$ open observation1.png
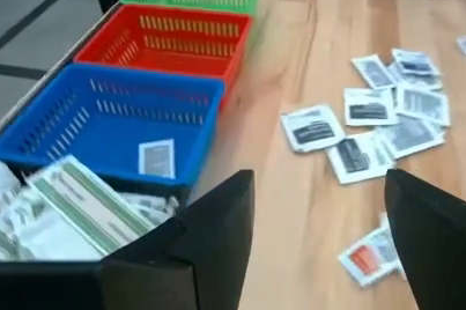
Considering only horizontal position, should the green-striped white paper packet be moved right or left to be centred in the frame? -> right
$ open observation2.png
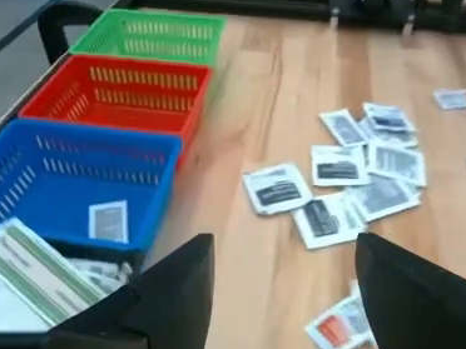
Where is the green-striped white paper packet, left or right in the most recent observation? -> left
